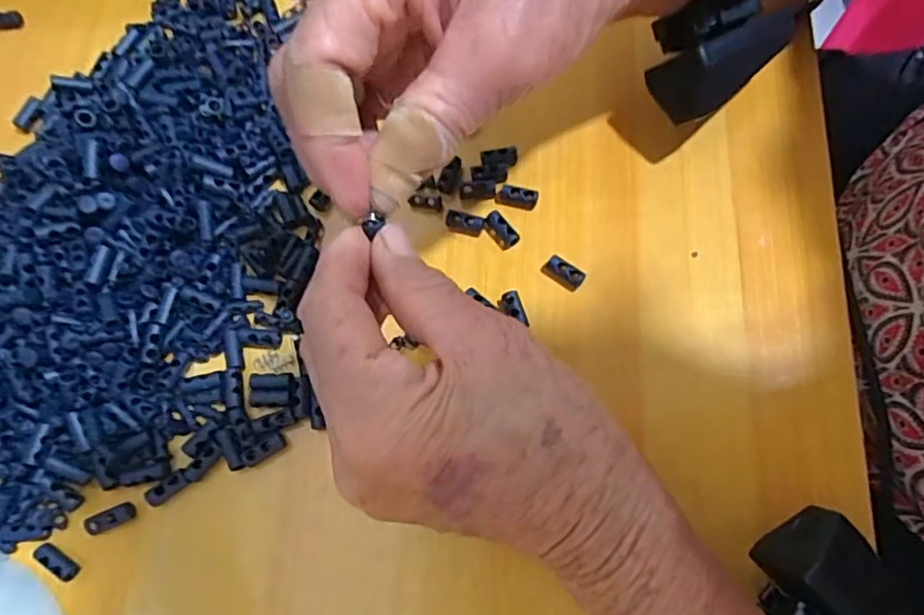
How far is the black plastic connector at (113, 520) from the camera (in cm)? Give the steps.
Opposite edges: (85, 529), (136, 507)
Real size ≈ 2.4 cm
Apparent size = √((136 - 85)² + (529 - 507)²) = 56 px
Focal length ≈ 590 px
Depth = focal length · real size / apparent size = 590 · 2.4 / 56 = 25.3 cm
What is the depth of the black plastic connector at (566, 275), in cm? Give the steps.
Opposite edges: (546, 261), (582, 284)
Real size ≈ 2.0 cm
Apparent size = √((582 - 546)² + (284 - 261)²) = 43 px
Depth = focal length · real size / apparent size = 590 · 2.0 / 43 = 27.4 cm
